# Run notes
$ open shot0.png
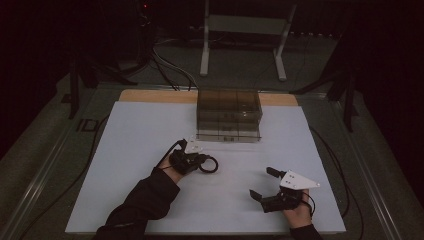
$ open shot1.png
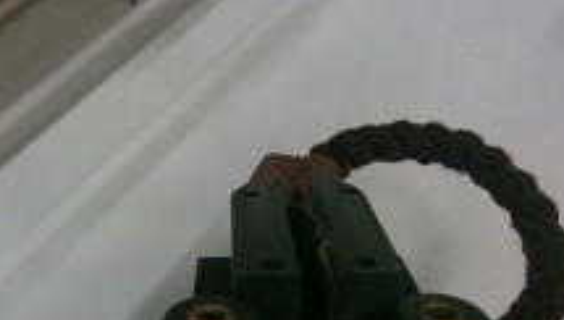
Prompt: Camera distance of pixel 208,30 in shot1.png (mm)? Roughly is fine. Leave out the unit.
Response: 220

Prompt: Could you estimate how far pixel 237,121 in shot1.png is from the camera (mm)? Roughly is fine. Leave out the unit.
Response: 196

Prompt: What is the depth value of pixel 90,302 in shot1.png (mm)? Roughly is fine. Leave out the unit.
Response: 158

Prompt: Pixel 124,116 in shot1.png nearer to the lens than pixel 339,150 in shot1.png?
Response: no

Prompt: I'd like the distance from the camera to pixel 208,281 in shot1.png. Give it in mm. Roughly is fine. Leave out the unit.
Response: 87

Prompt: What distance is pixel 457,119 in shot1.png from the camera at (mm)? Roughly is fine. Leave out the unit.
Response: 200

